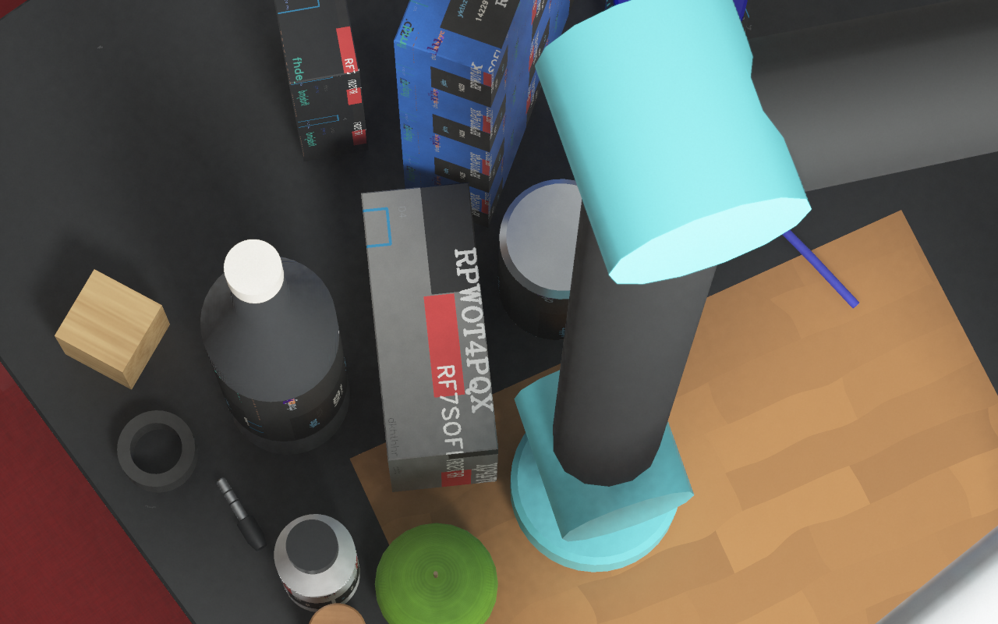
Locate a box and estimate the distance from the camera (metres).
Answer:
[323, 76], 1.638 metres

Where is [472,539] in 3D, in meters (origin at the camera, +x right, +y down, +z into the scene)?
(-0.016, 0.136, 1.674)

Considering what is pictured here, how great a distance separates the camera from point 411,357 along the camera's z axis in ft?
5.412

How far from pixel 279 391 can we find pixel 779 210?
59.1cm

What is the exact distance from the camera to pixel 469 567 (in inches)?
65.21

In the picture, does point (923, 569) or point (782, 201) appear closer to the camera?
point (782, 201)

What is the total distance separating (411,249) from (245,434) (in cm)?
16.6

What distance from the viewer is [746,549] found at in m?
1.725

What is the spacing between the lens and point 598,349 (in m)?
1.272

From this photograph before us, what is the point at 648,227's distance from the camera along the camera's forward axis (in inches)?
39.64

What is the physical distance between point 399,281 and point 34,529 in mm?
971

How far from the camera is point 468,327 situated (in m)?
1.654

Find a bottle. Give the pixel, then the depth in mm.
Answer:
[276, 349], 1530 mm

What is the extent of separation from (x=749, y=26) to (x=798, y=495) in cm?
30.8

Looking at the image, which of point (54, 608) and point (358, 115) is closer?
point (358, 115)

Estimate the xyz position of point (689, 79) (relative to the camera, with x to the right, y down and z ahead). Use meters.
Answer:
(0.069, -0.084, 1.013)

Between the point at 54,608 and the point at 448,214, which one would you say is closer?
the point at 448,214

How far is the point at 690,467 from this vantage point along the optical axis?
1.737 metres

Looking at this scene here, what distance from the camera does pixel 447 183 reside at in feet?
5.618
